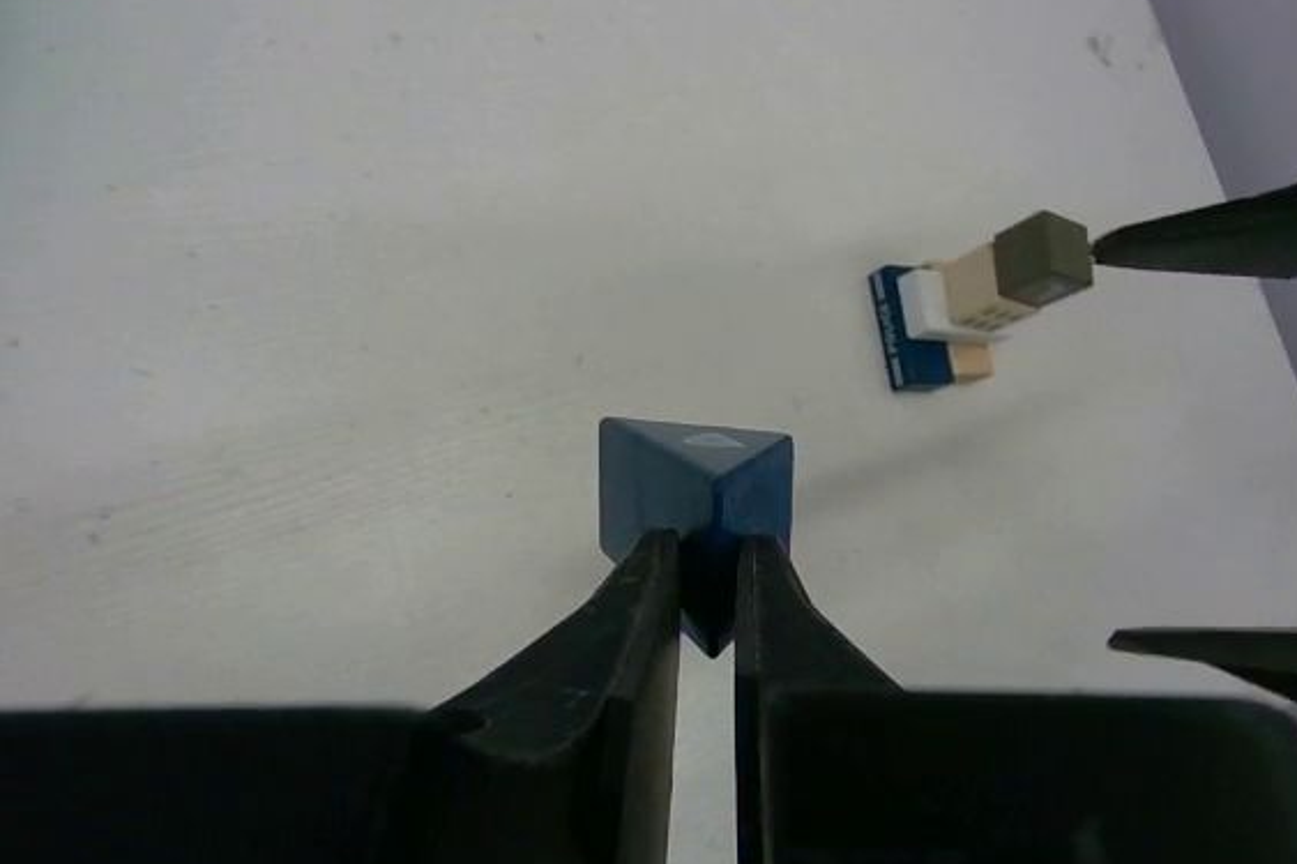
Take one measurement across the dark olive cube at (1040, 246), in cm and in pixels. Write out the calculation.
Actual size: about 4.0 cm
Endpoints: (1036, 213), (1048, 302)
Size in pixels = sqrt((1048 - 1036)^2 + (302 - 213)^2) = 90 px
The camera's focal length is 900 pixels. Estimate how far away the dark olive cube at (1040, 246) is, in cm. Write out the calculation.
Distance from the camera = focal length * actual size / size in pixels = 900 * 4.0 / 90 = 40.0 cm
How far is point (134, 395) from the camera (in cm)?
26.0
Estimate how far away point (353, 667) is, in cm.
27.5
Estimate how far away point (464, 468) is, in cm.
30.8
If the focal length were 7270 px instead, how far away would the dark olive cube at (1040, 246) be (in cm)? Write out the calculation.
Distance from the camera = focal length * actual size / size in pixels = 7270 * 4.0 / 90 = 323.1 cm
